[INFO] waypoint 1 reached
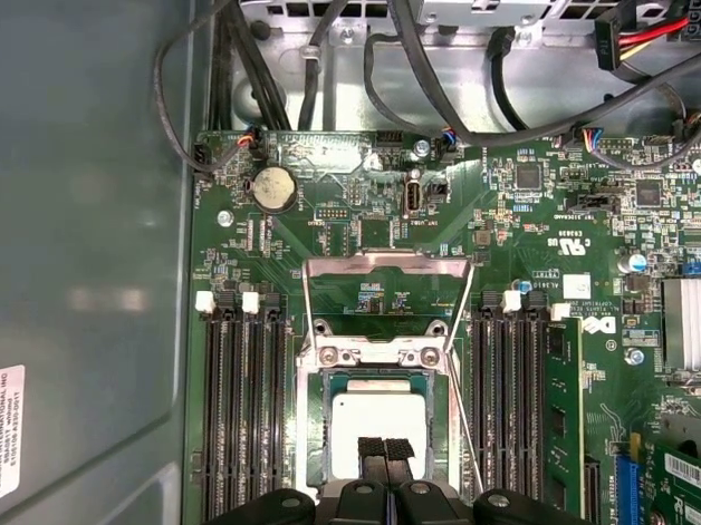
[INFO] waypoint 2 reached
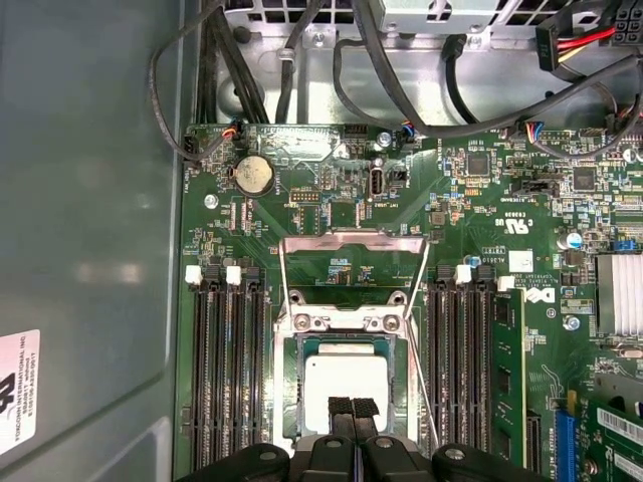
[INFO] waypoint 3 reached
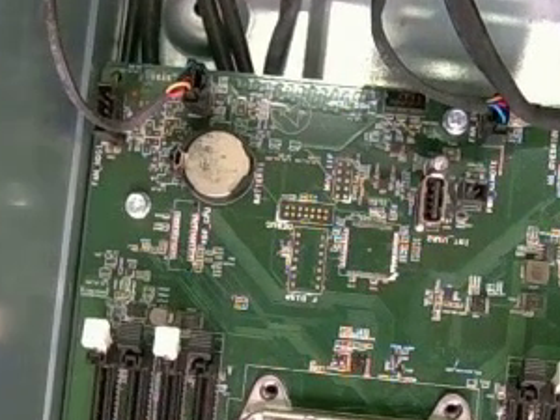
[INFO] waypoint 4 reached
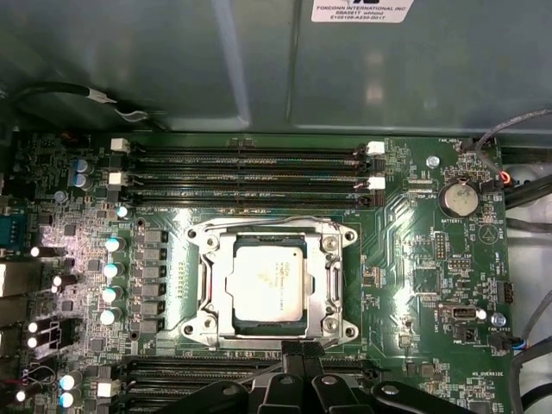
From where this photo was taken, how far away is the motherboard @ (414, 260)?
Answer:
The motherboard @ (414, 260) sits 204 mm from the camera.
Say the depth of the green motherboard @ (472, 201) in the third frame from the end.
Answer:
The picture puts the green motherboard @ (472, 201) in the third frame from the end at a depth of 217 mm.
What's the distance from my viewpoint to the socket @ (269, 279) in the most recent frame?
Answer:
The camera is separated from the socket @ (269, 279) in the most recent frame by 194 mm.
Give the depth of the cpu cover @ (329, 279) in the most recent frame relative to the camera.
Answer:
The cpu cover @ (329, 279) in the most recent frame lies at roughly 196 mm from the camera.
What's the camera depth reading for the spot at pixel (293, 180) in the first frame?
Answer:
The spot at pixel (293, 180) in the first frame is at a depth of 211 mm.
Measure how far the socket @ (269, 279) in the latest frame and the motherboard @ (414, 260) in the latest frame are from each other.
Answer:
A straight line from the socket @ (269, 279) in the latest frame to the motherboard @ (414, 260) in the latest frame would be 88 mm long.
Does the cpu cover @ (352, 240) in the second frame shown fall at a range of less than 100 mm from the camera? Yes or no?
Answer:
No
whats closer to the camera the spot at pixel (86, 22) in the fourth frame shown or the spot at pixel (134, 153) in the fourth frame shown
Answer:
Weighing the spot at pixel (86, 22) in the fourth frame shown against the spot at pixel (134, 153) in the fourth frame shown for camera distance, the nearer is the spot at pixel (86, 22) in the fourth frame shown.
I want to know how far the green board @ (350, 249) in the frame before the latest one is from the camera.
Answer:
Seen from the camera, the green board @ (350, 249) in the frame before the latest one lies at a depth of 226 mm.
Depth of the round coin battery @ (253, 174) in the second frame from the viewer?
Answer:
The depth of the round coin battery @ (253, 174) in the second frame is 213 mm.
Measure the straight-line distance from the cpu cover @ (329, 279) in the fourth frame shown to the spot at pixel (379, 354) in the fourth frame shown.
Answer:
The estimated distance from the spot at pixel (379, 354) in the fourth frame shown to the cpu cover @ (329, 279) in the fourth frame shown is 53 mm.
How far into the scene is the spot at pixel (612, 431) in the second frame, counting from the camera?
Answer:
The spot at pixel (612, 431) in the second frame sits 171 mm from the camera.
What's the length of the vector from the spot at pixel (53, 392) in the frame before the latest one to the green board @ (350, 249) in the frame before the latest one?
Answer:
The real-world distance between the spot at pixel (53, 392) in the frame before the latest one and the green board @ (350, 249) in the frame before the latest one is approximately 99 mm.
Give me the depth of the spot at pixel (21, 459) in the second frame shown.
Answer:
The spot at pixel (21, 459) in the second frame shown has a depth from the camera of 107 mm.
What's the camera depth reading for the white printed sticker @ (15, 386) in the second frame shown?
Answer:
The white printed sticker @ (15, 386) in the second frame shown is at a depth of 104 mm.
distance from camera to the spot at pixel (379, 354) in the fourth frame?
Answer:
The spot at pixel (379, 354) in the fourth frame is at a depth of 197 mm.
